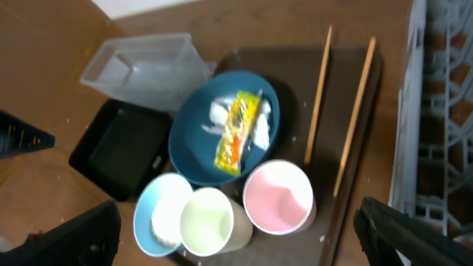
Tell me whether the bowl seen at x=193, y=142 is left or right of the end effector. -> Left
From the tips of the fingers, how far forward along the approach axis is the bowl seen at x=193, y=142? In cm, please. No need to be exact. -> Around 31cm
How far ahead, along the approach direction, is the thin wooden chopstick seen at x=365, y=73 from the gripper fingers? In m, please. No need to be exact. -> Around 0.27m
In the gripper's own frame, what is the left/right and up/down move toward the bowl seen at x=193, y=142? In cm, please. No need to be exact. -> Left by 8cm / down by 13cm
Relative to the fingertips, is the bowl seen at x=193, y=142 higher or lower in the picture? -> Higher
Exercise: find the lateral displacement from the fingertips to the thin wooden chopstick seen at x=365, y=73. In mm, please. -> Right by 186mm
